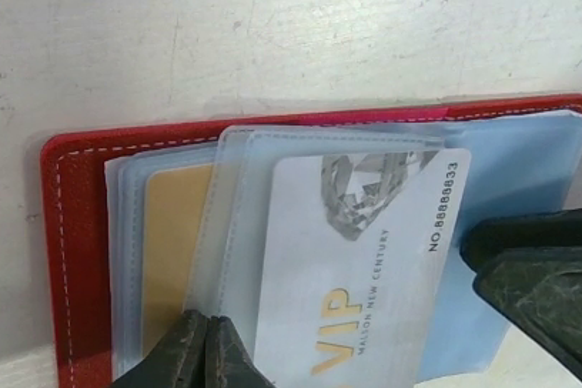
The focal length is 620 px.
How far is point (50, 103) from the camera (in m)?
0.117
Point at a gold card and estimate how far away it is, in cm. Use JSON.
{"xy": [177, 187], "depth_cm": 13.4}
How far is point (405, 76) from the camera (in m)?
0.149
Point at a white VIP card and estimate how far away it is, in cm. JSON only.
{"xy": [361, 206], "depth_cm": 15.1}
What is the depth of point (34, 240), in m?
0.132
